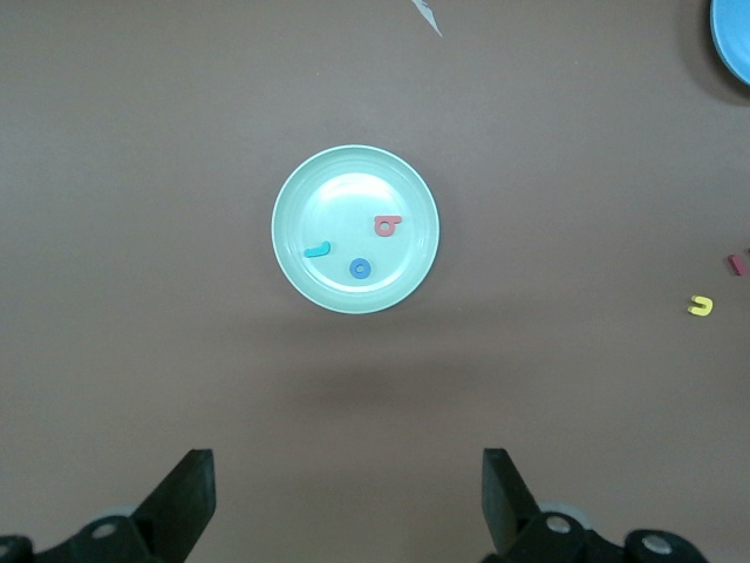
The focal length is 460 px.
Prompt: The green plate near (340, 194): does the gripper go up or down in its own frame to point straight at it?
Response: Move the gripper up.

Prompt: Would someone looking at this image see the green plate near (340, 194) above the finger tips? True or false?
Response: True.

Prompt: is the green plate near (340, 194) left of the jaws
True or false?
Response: True

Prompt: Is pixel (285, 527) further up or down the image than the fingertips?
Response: Pixel (285, 527) is further down in the image.

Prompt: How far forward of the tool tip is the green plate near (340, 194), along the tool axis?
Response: 39.8 centimetres or so.

